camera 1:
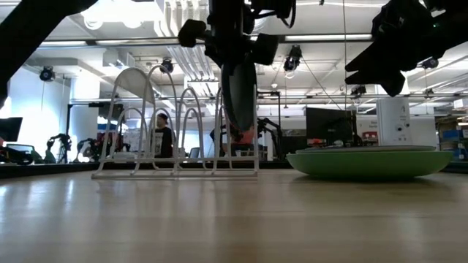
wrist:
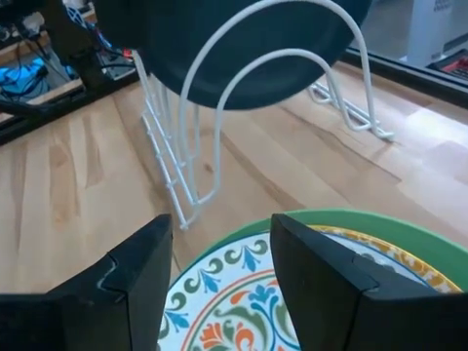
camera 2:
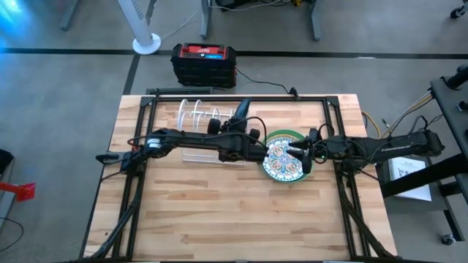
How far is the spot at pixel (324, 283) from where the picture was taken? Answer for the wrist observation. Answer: 2.9 inches
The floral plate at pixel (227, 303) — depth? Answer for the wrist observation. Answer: 9.2 inches
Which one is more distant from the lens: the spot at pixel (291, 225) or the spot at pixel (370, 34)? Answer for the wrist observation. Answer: the spot at pixel (370, 34)
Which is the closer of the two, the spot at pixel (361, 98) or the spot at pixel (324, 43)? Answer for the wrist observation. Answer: the spot at pixel (324, 43)
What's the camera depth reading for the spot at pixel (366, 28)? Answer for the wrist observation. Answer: 96.1 inches
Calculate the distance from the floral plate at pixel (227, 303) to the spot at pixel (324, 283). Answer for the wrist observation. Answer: 7.0 inches
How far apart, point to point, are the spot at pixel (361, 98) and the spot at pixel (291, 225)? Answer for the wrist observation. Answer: 15.0 inches
